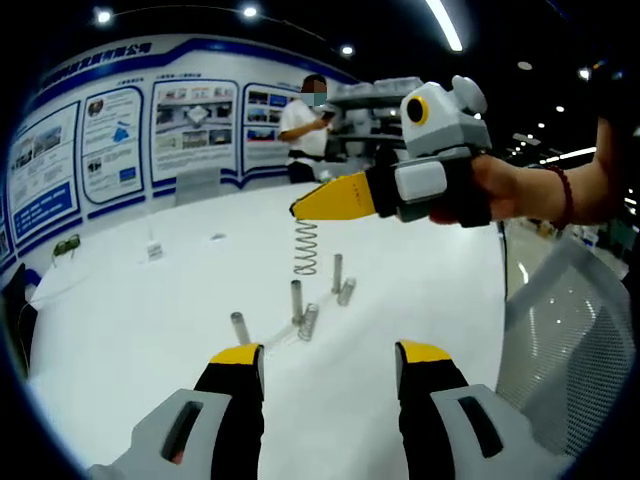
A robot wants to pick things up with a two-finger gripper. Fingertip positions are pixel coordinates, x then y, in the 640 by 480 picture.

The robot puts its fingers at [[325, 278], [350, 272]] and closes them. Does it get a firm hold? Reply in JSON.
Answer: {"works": true}

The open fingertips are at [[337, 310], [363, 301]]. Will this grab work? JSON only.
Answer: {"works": false, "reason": "misses"}

